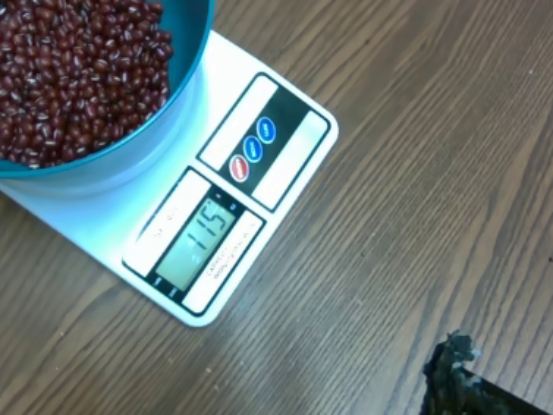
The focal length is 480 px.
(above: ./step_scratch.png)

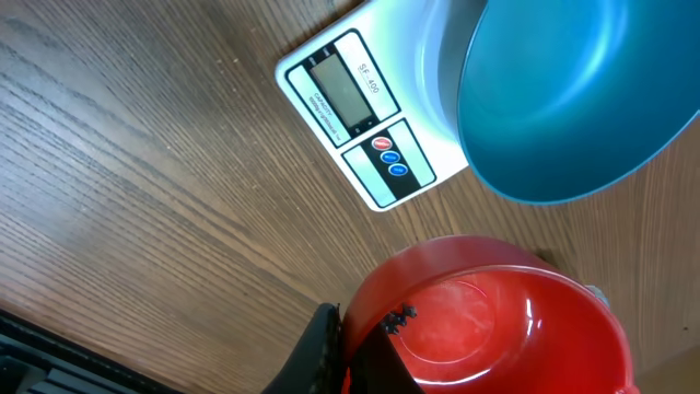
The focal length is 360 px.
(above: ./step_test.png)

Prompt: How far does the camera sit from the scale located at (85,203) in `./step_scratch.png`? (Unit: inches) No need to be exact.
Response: 10 in

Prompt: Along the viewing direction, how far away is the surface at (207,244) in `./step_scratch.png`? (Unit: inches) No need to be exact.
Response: 11 in

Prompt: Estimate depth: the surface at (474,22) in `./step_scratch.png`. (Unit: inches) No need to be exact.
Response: 14 in

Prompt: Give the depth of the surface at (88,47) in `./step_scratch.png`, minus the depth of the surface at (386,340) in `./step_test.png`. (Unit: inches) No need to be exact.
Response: 7 in

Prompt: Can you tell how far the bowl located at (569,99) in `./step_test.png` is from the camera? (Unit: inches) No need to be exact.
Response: 10 in

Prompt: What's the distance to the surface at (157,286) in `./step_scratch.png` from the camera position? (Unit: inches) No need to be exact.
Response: 10 in

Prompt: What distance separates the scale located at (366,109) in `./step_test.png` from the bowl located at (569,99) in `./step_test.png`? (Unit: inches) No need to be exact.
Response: 6 in

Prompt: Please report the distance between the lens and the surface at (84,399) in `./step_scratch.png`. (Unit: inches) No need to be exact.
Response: 10 in

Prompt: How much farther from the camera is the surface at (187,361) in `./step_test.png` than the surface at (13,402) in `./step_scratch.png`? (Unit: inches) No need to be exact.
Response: 5 in

